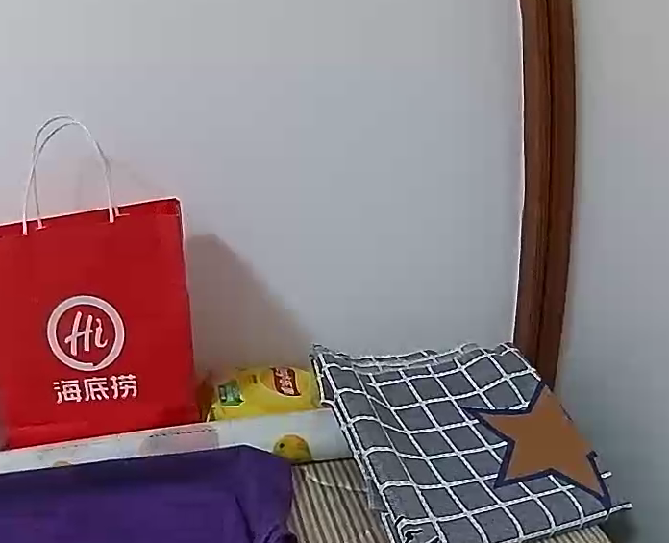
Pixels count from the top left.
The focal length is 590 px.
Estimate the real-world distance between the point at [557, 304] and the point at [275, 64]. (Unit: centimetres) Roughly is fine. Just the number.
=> 48
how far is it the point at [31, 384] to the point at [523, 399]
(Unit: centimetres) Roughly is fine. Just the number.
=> 56
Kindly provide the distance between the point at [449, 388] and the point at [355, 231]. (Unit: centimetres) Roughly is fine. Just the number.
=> 23
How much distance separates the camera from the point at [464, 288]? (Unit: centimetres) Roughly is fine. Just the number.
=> 80
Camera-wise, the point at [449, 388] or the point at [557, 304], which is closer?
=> point at [449, 388]
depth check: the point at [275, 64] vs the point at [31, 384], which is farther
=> point at [275, 64]
